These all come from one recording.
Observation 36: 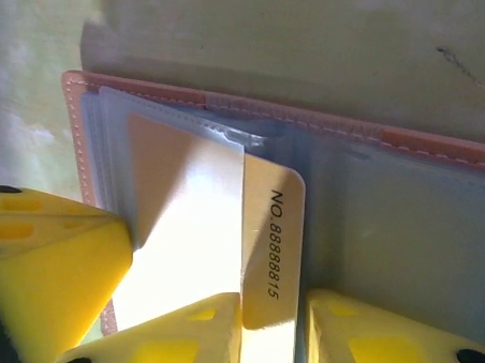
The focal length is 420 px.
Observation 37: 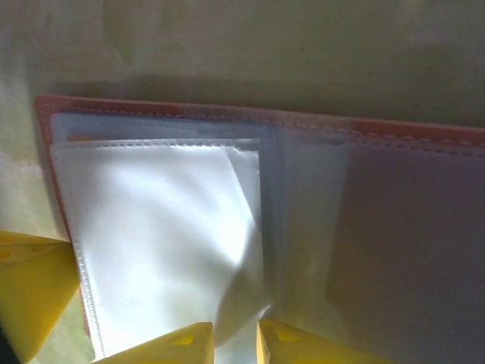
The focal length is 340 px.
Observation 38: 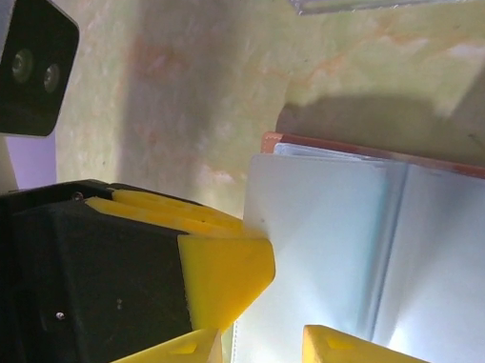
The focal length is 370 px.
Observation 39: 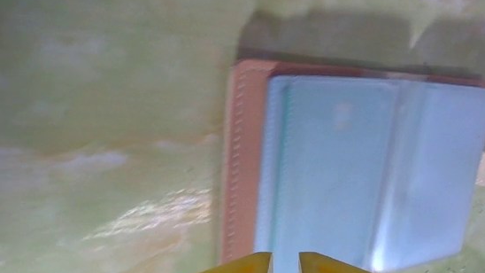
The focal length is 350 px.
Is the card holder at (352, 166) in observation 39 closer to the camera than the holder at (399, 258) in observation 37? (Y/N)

N

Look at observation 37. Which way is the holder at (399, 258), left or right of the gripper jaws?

right

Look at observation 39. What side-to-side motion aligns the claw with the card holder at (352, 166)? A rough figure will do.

right by 1 inch

